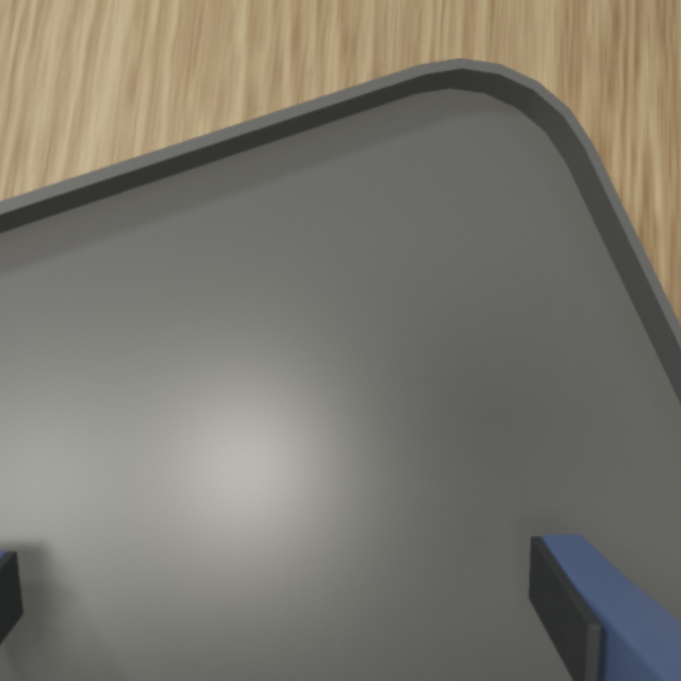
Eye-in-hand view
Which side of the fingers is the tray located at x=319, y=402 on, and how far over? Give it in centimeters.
It comes to 0.8 centimeters to the right.
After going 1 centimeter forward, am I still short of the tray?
Yep
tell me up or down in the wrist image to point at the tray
Go up to aim at the tray.
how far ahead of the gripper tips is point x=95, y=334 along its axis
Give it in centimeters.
Around 2.4 centimeters forward.
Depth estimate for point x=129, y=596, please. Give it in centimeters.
I'd say 13.6 centimeters.
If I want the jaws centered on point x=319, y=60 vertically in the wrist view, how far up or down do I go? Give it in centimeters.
10.4 centimeters up.
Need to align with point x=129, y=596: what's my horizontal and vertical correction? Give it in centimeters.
Shift 3.0 centimeters to the left and 0.9 centimeters down.
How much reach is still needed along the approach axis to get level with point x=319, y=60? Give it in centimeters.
5.7 centimeters or so.
